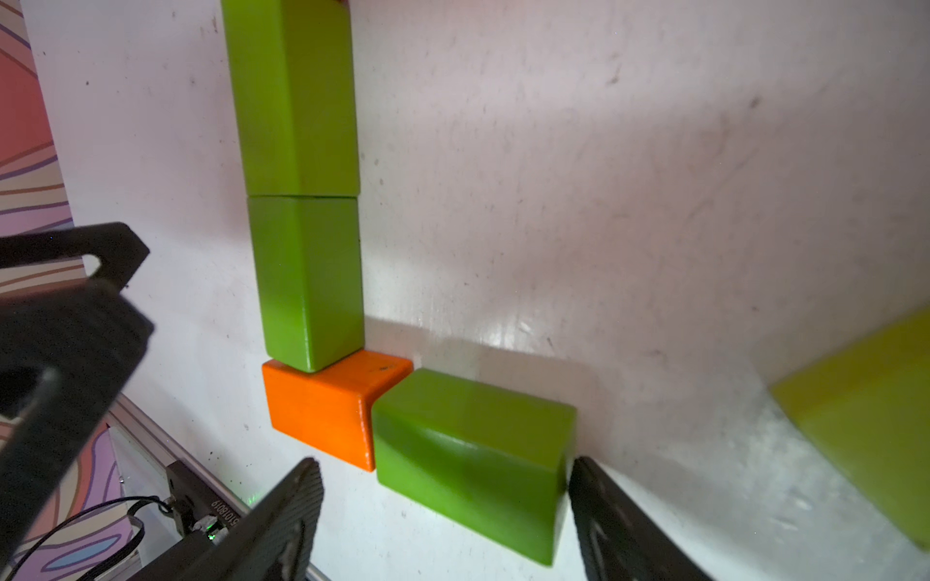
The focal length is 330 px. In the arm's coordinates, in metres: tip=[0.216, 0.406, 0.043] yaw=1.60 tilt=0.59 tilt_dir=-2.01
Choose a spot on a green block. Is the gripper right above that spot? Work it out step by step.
Green block: at (467, 452)
Going straight down, the gripper lands at: (457, 470)
Error right in the picture ≈ 0.003 m
Error up in the picture ≈ 0.007 m
Picture right, in the arm's axes = (cos(yaw), sin(yaw)) = (cos(1.60), sin(1.60)) = (-0.029, 1.000)
Picture up, in the arm's axes = (-sin(yaw), cos(yaw)) = (-1.000, -0.029)
Move = error right × picture right + error up × picture up = 0.003 × (-0.029, 1.000) + 0.007 × (-1.000, -0.029) = (-0.007, 0.003) m
New position = tip + move = (0.216, 0.406) + (-0.007, 0.003) = (0.209, 0.409) m
Distance to move = √((-0.007)² + 0.003²) = 0.008 m
Lined up (within 0.02 m)? 0.008 < 0.02, so yes
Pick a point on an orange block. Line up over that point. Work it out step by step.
Orange block: at (321, 407)
Going straight down, the gripper lands at: (457, 470)
Error right in the picture ≈ -0.061 m
Error up in the picture ≈ 0.001 m
Picture right, in the arm's axes = (cos(yaw), sin(yaw)) = (cos(1.60), sin(1.60)) = (-0.029, 1.000)
Picture up, in the arm's axes = (-sin(yaw), cos(yaw)) = (-1.000, -0.029)
Move = error right × picture right + error up × picture up = -0.061 × (-0.029, 1.000) + 0.001 × (-1.000, -0.029) = (0.001, -0.061) m
New position = tip + move = (0.216, 0.406) + (0.001, -0.061) = (0.217, 0.345) m
Distance to move = √(0.001² + (-0.061)²) = 0.061 m
Lined up to begin with (within 0.02 m)? 0.061 ≥ 0.02, so no
